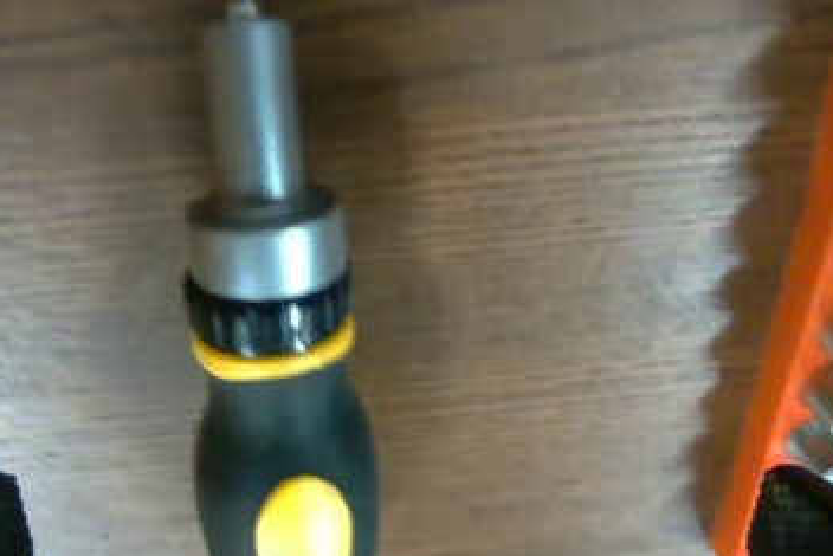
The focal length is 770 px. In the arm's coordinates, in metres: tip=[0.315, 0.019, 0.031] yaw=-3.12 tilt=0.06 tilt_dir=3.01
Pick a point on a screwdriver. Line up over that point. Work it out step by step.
Screwdriver: pixel (285, 462)
Spot straight below the gripper: (373, 316)
Offset right in the picture ≈ -0.014 m
Offset up in the picture ≈ -0.006 m
Picture right, in the arm's axes = (cos(yaw), sin(yaw)) = (cos(-3.12), sin(-3.12)) = (-1.000, -0.022)
Picture up, in the arm's axes = (-sin(yaw), cos(yaw)) = (0.022, -1.000)
Move = offset right · picture right + offset up · picture up = -0.014 · (-1.000, -0.022) + (-0.006) · (0.022, -1.000) = (0.014, 0.006) m
Target = tip + move = (0.315, 0.019) + (0.014, 0.006) = (0.329, 0.025) m
Length of the move = √(0.014² + 0.006²) = 0.015 m
Already lined up (within 0.02 m)? 0.015 < 0.02, so yes
